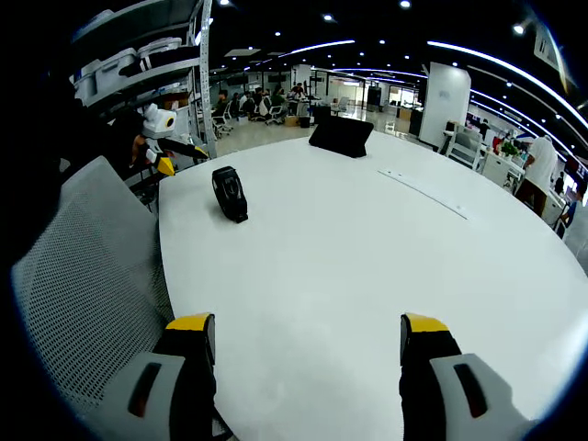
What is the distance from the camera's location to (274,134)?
353.5 centimetres

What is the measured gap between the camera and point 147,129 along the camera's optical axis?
284 millimetres

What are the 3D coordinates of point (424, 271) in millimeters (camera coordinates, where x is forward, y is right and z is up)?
(257, 194, -72)

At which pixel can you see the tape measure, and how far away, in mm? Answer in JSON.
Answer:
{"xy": [231, 193], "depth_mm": 330}

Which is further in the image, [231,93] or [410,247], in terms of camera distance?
[231,93]

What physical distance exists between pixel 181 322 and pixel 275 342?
0.13 meters

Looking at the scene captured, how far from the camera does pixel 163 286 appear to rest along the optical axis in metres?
0.24

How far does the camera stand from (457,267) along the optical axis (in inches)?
10.03

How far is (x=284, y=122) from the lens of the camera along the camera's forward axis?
419.6 cm

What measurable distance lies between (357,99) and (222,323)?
643.3 cm

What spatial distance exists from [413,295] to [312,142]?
0.65 m

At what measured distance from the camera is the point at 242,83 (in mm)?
4531

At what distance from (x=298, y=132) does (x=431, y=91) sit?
3683 mm

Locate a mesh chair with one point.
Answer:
(84, 277)

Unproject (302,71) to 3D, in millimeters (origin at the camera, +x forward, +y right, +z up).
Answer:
(4629, 34, 4774)

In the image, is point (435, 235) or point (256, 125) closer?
point (435, 235)

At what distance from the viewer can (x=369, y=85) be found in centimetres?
459.9

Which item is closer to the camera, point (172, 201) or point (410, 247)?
point (410, 247)

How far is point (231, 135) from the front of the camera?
12.106ft
